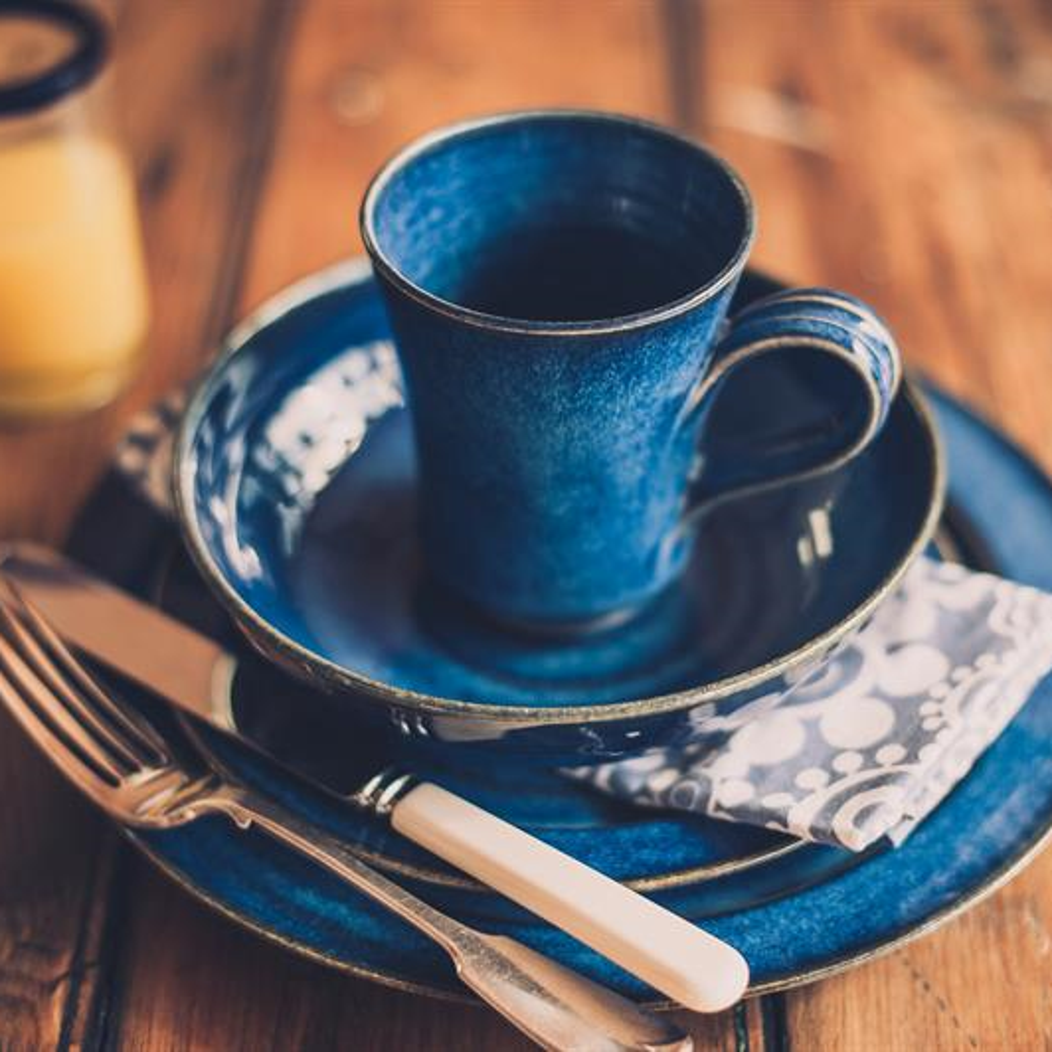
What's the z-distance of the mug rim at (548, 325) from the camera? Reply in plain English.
From where the picture was taken, the mug rim at (548, 325) is about 0.423 meters away.
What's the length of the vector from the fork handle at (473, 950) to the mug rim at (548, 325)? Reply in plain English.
The fork handle at (473, 950) and the mug rim at (548, 325) are 0.123 meters apart.
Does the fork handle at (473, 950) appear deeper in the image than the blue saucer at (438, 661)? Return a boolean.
false
